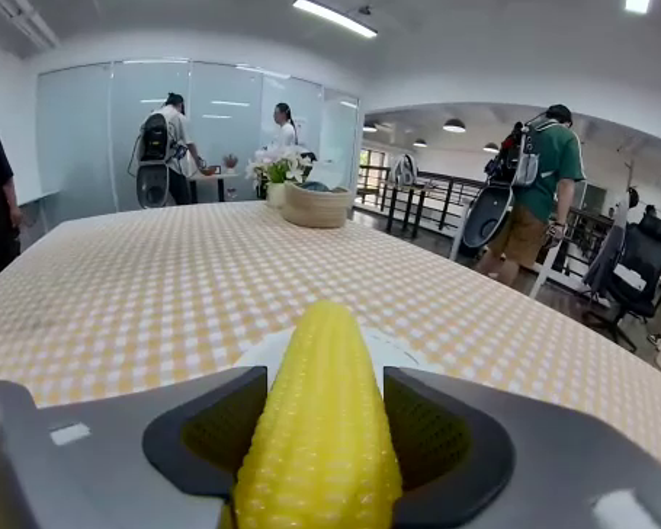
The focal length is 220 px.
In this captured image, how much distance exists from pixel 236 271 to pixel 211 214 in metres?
0.359

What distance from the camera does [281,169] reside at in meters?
0.597

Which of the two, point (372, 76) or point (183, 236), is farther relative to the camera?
point (372, 76)

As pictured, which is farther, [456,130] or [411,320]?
[456,130]

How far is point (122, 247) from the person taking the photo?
0.299 meters

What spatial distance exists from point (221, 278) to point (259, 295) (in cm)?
6.4

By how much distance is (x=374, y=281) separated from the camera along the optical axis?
0.957 ft

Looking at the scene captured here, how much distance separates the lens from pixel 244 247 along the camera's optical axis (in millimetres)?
349

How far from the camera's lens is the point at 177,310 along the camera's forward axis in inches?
7.47

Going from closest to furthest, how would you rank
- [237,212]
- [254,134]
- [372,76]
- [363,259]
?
[363,259] < [237,212] < [254,134] < [372,76]

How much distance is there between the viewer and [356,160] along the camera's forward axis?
429.4cm

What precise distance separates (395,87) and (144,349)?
472.5cm

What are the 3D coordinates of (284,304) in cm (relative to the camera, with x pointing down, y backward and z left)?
(4.2, -22.4, 4.8)

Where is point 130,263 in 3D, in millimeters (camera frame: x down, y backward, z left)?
(1, -254, 295)

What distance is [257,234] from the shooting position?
0.417 m

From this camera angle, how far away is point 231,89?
97.22 inches

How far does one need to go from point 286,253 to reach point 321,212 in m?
0.166

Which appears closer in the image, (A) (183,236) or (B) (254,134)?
(A) (183,236)

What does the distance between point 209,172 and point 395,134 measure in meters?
4.470

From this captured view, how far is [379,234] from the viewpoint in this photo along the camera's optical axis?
504 millimetres

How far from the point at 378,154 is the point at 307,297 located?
585.5 centimetres

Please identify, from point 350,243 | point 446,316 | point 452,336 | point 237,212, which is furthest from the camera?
point 237,212

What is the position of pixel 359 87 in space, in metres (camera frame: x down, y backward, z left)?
(-3.471, -3.578, -0.592)
